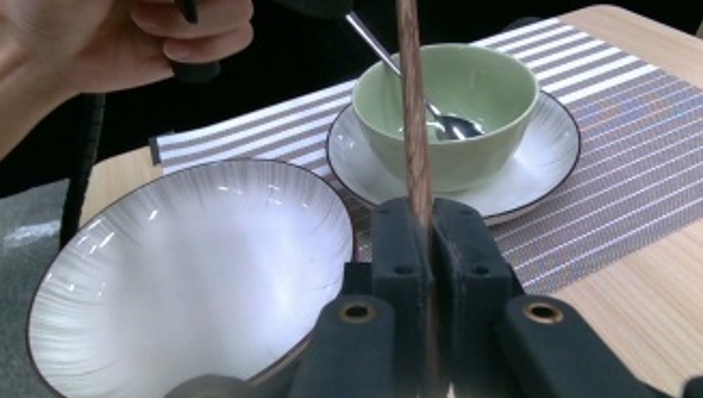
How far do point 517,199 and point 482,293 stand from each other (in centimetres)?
26.1

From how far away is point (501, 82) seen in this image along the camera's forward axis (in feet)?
1.092

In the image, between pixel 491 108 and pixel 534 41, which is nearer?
pixel 491 108

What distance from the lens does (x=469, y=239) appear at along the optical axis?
86 millimetres

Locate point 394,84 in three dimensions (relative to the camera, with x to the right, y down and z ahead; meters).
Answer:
(0.033, -0.086, 0.353)

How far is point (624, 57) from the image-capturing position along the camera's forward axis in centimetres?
44.7

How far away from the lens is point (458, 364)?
7.6 centimetres

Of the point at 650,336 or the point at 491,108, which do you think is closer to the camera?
the point at 650,336

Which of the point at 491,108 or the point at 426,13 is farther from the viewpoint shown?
the point at 426,13

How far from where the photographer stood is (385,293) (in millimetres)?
77

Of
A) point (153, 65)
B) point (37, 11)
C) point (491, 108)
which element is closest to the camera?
point (37, 11)

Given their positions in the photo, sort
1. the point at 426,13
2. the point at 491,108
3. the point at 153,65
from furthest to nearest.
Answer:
the point at 426,13 > the point at 491,108 > the point at 153,65

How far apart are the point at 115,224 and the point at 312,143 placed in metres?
0.169

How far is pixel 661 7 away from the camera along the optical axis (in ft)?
3.967

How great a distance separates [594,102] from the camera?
0.398m

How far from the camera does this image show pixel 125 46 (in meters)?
0.251

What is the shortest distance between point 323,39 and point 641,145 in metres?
1.153

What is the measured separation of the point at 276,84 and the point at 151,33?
1.219 m

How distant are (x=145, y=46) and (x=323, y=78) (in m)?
1.249

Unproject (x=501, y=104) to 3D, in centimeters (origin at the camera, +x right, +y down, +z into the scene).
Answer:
(11.1, -6.9, 33.7)

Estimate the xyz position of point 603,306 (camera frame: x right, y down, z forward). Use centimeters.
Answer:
(14.2, 6.1, 25.3)

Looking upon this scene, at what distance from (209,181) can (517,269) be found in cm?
21.7

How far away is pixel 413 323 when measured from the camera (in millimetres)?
76
